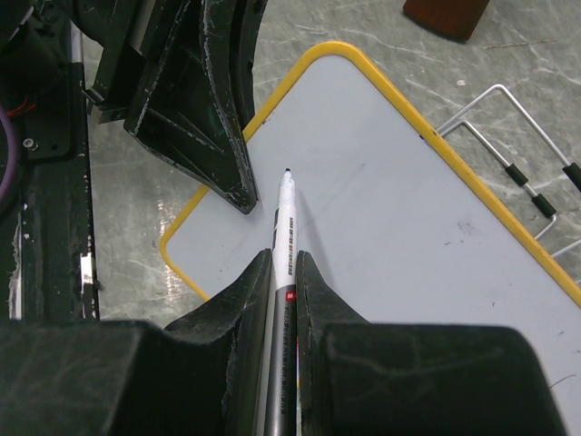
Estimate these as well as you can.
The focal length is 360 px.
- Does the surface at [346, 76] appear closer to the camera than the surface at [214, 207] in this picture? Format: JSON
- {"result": true}
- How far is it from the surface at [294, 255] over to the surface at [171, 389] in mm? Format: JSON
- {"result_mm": 96}
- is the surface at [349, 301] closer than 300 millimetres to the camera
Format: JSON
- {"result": true}
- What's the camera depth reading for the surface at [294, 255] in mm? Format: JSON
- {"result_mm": 137}
